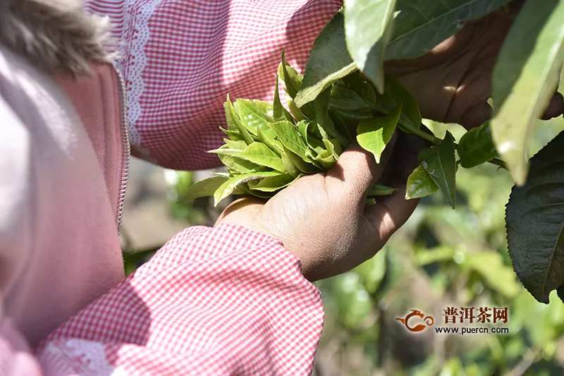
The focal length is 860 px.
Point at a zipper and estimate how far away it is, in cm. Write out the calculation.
Pixel: (123, 147)
Endpoints: (116, 65), (118, 234)
Size in pixels = √((118 − 116)² + (234 − 65)²) = 169 px
Physical size ≈ 13.0 cm
Depth = focal length × physical size / size in pixels = 860 × 13.0 / 169 = 66.2 cm
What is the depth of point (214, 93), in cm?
77.4
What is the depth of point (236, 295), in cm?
62.5
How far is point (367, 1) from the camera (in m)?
0.539
